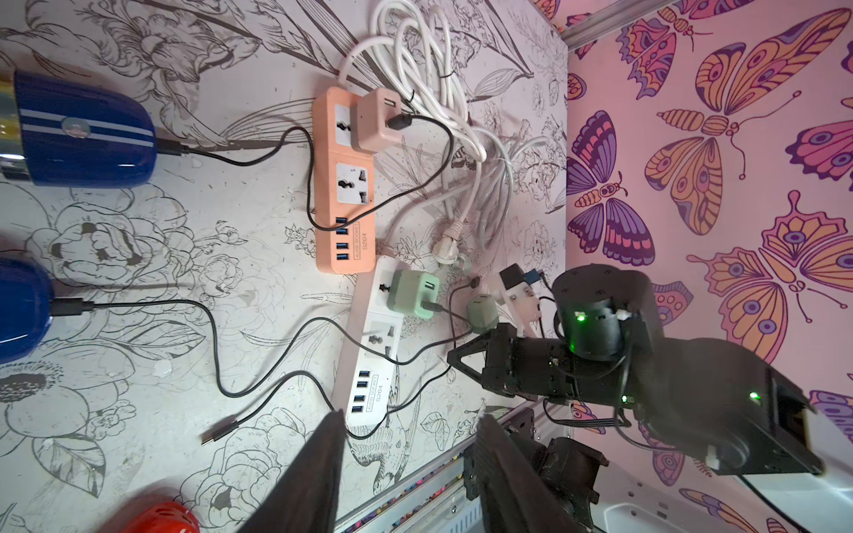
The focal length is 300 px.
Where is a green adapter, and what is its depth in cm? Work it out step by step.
Location: (413, 284)
Edge pixels: (408, 315), (418, 271)
Size in pixels = sqrt((418 - 408)^2 + (315 - 271)^2) = 45 px
Real size: about 4.1 cm
Depth = focal length * real size / size in pixels = 300 * 4.1 / 45 = 27.3 cm
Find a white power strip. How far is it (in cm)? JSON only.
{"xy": [374, 324], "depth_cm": 30.3}
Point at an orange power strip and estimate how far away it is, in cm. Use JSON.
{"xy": [342, 165], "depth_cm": 27.6}
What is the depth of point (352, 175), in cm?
28.4
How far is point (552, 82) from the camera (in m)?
0.636
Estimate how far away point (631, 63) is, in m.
0.621
